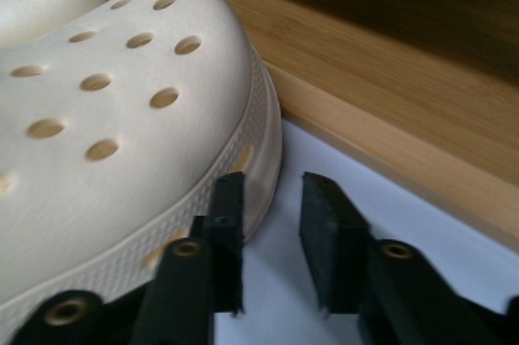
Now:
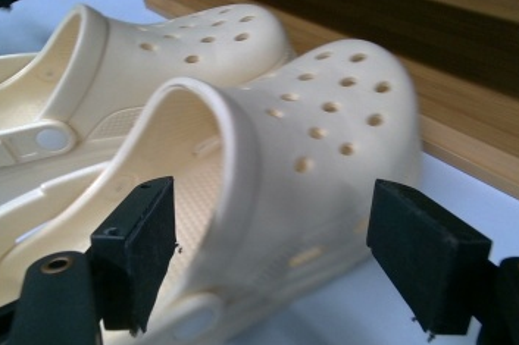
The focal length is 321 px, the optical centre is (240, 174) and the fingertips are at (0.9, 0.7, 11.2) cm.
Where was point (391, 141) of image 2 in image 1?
[179, 130]
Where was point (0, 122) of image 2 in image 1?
out of view
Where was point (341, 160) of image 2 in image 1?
[84, 170]
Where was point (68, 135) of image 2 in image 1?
out of view
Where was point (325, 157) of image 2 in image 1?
[49, 169]
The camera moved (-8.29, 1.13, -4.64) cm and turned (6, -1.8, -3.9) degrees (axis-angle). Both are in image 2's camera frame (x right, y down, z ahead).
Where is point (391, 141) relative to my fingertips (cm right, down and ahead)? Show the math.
Same point in image 1: (179, 130)
Lens distortion: small
Corrected for the turn = (179, 130) rotated by (-6, 1.8, 3.9) degrees = (192, 160)
Parallax in x = 192 − 391 = -199 px
Pixels from centre = 192 − 240 = -48 px
Depth = (focal length × move right − pixels from centre × move ahead) ÷ parallax = (321 × (-8.29) − (-48) × (-4.64)) ÷ (-199) = (-2661.09 − 222.72) ÷ (-199) = -2883.81 ÷ (-199) = 14.5 cm
Right of the camera = (x − centre x) × depth ÷ focal length = (391 − 240) × 14.5 ÷ 321 = 6.8 cm
Down from the camera = (y − centre y) × depth ÷ focal length = (141 − 174) × 14.5 ÷ 321 = -1.5 cm
From the fingertips = (right, down, depth) − fingertips = (6.8, -1.5, 14.5) − (0.9, 0.7, 11.2) = (5.9, -2.2, 3.3) cm
If I closed now, would that point be between the fingertips? no
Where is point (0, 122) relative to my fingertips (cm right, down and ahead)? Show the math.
Same point in image 1: out of view, so can't triangulate
Depth by eye ≈ 21.3 cm
Right of the camera ≈ -16.1 cm
Down from the camera ≈ -3.5 cm
From the fingertips = (right, down, depth) − fingertips = (-16.1, -3.5, 21.3) − (0.9, 0.7, 11.2) = (-17.0, -4.2, 10.1) cm
If I closed now, would that point be between the fingertips? no
